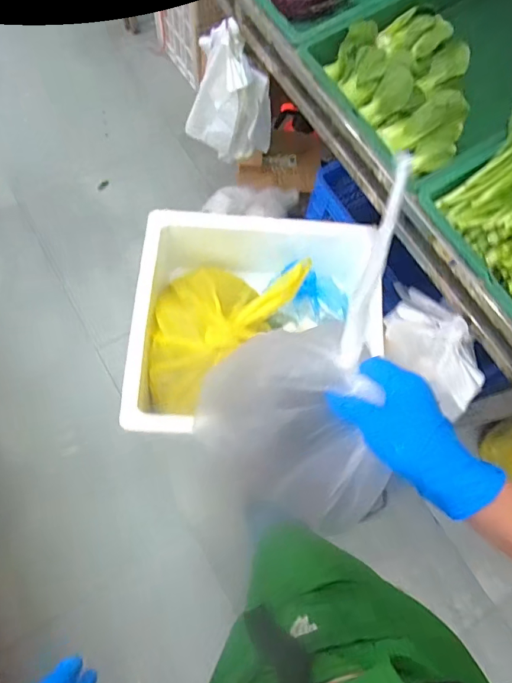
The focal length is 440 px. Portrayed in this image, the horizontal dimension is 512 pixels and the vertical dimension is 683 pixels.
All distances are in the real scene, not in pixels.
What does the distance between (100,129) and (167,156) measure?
290 millimetres

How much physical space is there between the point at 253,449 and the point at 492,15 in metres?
1.145

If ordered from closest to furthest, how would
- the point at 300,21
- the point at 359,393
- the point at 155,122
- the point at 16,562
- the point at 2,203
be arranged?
the point at 359,393 < the point at 300,21 < the point at 16,562 < the point at 2,203 < the point at 155,122

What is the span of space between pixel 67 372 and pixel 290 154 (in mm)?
970

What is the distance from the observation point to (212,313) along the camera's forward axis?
2.669 feet

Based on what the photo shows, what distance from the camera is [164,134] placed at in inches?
62.89

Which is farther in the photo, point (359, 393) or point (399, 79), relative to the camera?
point (399, 79)

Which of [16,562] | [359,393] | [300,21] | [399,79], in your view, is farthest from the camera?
[16,562]

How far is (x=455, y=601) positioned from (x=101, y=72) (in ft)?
7.027

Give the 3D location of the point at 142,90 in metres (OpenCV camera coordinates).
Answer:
(-0.431, -0.950, 1.666)

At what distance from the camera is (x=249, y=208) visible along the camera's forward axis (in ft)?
4.074

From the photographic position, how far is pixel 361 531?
121.1cm

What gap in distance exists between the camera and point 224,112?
1.071m

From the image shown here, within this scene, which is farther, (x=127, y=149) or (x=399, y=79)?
(x=127, y=149)

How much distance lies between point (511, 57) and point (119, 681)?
5.543ft

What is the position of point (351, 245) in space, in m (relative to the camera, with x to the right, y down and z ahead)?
(0.199, -0.200, 0.919)

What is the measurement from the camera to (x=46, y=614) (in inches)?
41.06

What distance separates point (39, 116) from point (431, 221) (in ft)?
5.323

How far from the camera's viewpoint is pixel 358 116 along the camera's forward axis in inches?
29.89

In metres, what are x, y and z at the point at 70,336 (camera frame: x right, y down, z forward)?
(-0.559, -0.016, 1.310)

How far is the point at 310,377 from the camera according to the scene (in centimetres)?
36.9

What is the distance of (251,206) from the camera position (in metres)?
1.239

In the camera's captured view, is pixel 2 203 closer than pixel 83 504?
No
